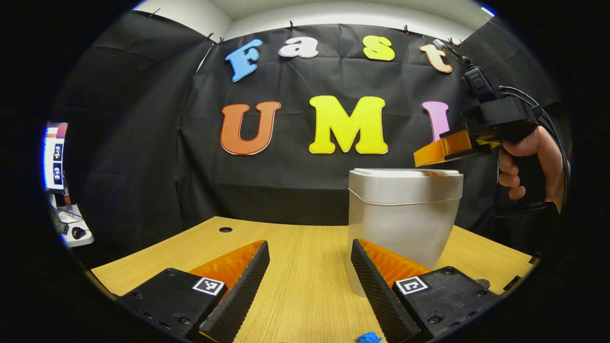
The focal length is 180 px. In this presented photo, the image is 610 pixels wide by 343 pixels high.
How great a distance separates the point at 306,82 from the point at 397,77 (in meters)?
0.459

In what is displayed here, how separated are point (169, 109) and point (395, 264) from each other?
0.959 metres

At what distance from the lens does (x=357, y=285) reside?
0.880ft

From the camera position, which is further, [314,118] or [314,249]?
[314,118]

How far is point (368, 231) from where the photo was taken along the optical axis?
23.2cm

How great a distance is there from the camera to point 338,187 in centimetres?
68.0

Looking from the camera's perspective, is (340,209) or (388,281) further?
(340,209)

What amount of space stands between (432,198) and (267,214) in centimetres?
62.0

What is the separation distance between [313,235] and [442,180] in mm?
477

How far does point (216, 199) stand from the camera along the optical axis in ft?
2.371

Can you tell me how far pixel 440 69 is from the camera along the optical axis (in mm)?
588

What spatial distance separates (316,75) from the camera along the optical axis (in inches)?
27.95

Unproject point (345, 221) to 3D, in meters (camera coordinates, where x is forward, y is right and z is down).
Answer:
(0.669, 0.162, 0.227)

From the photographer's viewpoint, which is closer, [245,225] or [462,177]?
[462,177]

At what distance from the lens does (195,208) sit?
721 millimetres

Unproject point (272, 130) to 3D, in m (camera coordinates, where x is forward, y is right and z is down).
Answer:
(0.718, -0.139, -0.195)

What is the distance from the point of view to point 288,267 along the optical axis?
376mm

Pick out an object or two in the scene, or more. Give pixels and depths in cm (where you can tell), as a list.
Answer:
- worktop (293, 276): 33.9 cm
- small blue scrap (369, 339)
